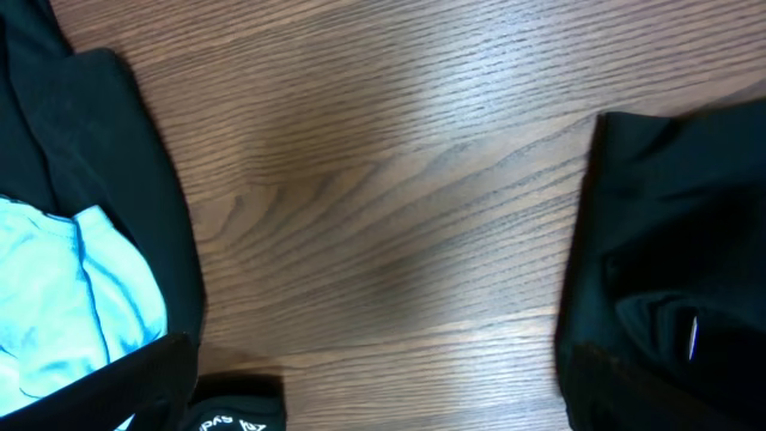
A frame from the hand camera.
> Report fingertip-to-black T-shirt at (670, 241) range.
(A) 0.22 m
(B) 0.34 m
(A)
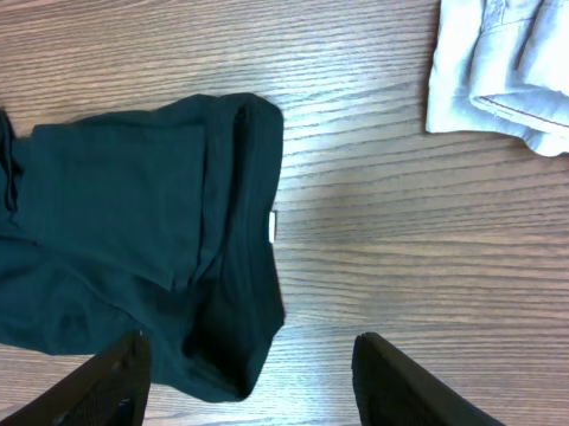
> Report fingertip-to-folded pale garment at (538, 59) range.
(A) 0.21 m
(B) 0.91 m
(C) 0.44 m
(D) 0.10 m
(A)
